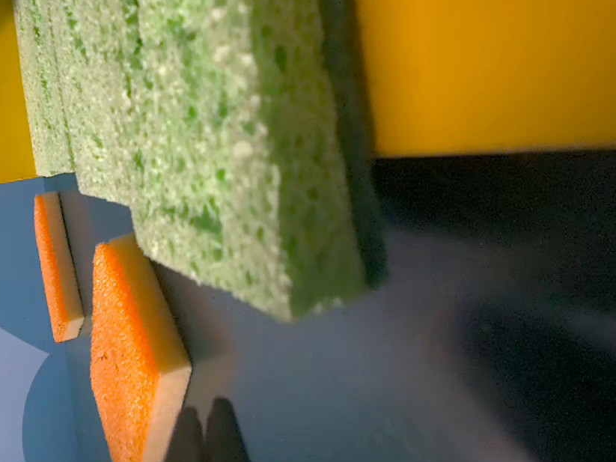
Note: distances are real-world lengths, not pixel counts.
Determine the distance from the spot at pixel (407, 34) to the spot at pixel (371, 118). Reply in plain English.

Straight-line distance, the spot at pixel (407, 34) to the spot at pixel (371, 118): 1.3 cm.

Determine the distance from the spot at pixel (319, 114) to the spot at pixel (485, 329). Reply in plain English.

Straight-line distance, the spot at pixel (319, 114) to the spot at pixel (485, 329): 4.1 cm.

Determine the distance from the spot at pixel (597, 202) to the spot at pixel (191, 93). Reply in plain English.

Straight-line distance, the spot at pixel (597, 202) to the spot at pixel (191, 93): 5.7 cm.

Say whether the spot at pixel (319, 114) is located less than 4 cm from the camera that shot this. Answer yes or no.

no

